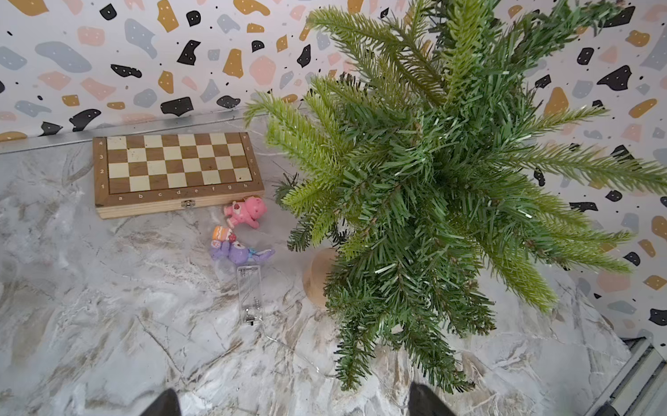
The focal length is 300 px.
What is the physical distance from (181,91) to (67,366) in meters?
0.424

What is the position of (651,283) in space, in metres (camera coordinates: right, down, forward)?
(0.605, 0.140, 0.648)

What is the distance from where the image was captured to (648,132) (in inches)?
24.10

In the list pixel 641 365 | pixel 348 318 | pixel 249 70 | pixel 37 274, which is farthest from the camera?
pixel 641 365

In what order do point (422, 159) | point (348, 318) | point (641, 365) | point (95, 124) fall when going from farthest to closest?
point (641, 365) → point (95, 124) → point (348, 318) → point (422, 159)

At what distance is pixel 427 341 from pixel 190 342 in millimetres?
283

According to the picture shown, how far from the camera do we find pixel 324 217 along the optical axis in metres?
0.209

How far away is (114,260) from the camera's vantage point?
1.217 ft

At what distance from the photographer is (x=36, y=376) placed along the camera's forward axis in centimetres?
28.1

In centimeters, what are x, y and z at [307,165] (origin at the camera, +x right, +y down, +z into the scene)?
(-1.9, -2.6, 20.3)

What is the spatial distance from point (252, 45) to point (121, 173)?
0.992 feet

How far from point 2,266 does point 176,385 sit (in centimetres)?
25.7

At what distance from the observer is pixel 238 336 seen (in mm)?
381

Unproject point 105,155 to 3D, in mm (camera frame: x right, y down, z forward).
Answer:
(-335, -72, 409)

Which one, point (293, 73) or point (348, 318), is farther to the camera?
point (293, 73)

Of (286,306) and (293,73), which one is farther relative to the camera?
(293,73)

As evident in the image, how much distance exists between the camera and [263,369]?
0.372 meters

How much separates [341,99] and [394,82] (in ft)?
0.132

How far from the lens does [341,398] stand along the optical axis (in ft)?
1.281

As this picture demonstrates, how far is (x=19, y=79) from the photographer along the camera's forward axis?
14.29 inches

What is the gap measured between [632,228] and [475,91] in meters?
0.665

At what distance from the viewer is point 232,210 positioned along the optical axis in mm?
457

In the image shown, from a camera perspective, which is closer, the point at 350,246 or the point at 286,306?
the point at 350,246
